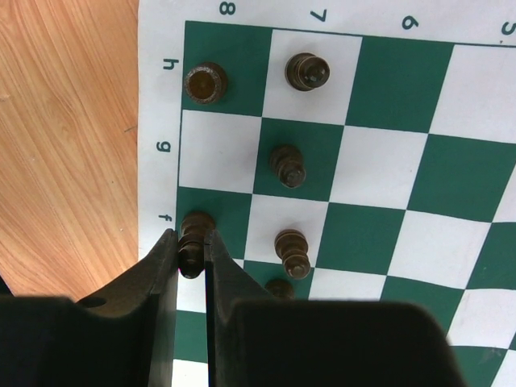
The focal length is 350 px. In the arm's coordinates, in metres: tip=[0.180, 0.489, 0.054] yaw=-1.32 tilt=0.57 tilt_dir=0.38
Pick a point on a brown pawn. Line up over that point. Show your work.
Brown pawn: at (289, 241)
Where the gripper would land: (199, 215)
Offset right in the image ≈ 0.044 m
Offset up in the image ≈ -0.009 m
Image right, in the arm's axes = (cos(yaw), sin(yaw)) = (cos(-1.32), sin(-1.32)) = (0.248, -0.969)
Image up, in the arm's axes = (-sin(yaw), cos(yaw)) = (0.969, 0.248)
Move = offset right · image right + offset up · image up = 0.044 · (0.248, -0.969) + (-0.009) · (0.969, 0.248) = (0.002, -0.045) m
New position = tip + move = (0.180, 0.489) + (0.002, -0.045) = (0.182, 0.444) m
Distance to move = √(0.002² + (-0.045)²) = 0.045 m
Lined up before moving (within 0.02 m)? 0.045 ≥ 0.02, so no
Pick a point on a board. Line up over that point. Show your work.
Board: at (418, 209)
Where the gripper would land: (199, 215)
Offset right in the image ≈ 0.105 m
Offset up in the image ≈ 0.006 m
Image right, in the arm's axes = (cos(yaw), sin(yaw)) = (cos(-1.32), sin(-1.32)) = (0.248, -0.969)
Image up, in the arm's axes = (-sin(yaw), cos(yaw)) = (0.969, 0.248)
Move = offset right · image right + offset up · image up = 0.105 · (0.248, -0.969) + 0.006 · (0.969, 0.248) = (0.032, -0.100) m
New position = tip + move = (0.180, 0.489) + (0.032, -0.100) = (0.212, 0.389) m
Distance to move = √(0.032² + (-0.100)²) = 0.105 m
Lined up before moving (within 0.02 m)? 0.105 ≥ 0.02, so no
